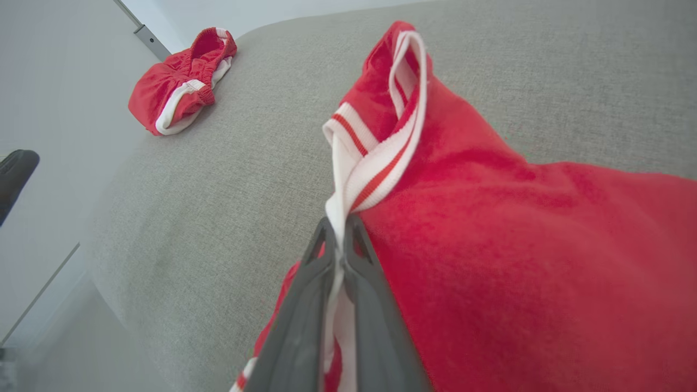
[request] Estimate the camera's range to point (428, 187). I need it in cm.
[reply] 14.7 centimeters or so.
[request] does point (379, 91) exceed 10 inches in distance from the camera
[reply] No
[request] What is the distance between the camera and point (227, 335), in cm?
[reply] Estimated at 18.4 centimeters.
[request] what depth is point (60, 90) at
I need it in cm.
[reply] 70.7 centimeters from the camera.
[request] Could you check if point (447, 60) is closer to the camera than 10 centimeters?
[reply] No
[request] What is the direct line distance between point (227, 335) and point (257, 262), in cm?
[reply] Best guess: 5.5 centimeters.
